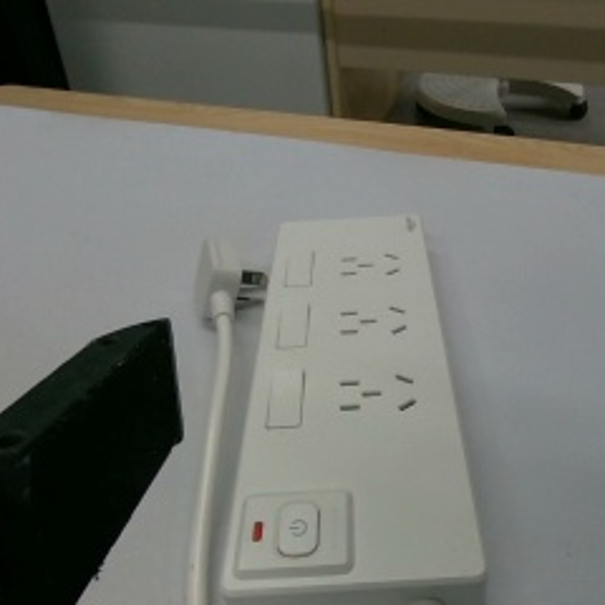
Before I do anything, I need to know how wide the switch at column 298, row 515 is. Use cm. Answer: 1.3 cm
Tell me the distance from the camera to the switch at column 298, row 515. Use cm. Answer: 18.4 cm
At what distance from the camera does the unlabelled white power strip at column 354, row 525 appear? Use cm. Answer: 18.4 cm
